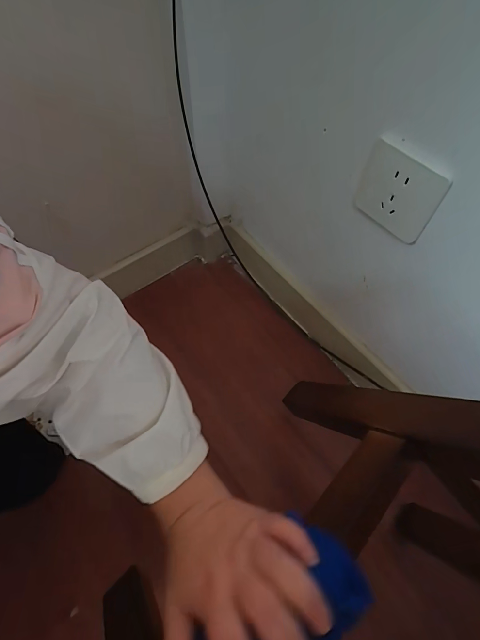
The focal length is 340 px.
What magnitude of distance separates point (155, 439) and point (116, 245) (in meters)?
0.534

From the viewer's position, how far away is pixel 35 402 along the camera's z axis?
0.286 metres

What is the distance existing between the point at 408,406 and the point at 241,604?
191 mm

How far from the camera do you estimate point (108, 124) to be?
0.395m

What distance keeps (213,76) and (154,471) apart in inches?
11.87

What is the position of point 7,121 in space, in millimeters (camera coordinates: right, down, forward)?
(-294, -251, 428)

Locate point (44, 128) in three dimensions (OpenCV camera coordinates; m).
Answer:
(-0.259, -0.254, 0.449)

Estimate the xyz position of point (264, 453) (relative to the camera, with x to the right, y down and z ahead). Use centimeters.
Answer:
(4.3, 23.6, 60.1)

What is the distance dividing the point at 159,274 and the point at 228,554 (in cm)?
57.3

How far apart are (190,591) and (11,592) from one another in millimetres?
452

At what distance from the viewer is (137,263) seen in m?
0.666

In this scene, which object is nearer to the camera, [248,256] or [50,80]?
[50,80]

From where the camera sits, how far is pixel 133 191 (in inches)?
22.02

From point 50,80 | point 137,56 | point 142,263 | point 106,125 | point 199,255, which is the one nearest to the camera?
point 137,56

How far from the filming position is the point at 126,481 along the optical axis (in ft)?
0.899

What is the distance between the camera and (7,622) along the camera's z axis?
0.489m

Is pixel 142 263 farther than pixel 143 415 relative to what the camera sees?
Yes

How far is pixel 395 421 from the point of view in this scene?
0.281 m

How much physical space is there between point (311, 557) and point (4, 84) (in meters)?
0.541

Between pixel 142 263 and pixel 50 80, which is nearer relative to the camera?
pixel 50 80

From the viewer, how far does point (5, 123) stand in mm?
433

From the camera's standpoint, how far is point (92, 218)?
63.5 centimetres

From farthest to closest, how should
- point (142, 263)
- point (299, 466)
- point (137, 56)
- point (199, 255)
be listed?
point (199, 255)
point (142, 263)
point (299, 466)
point (137, 56)
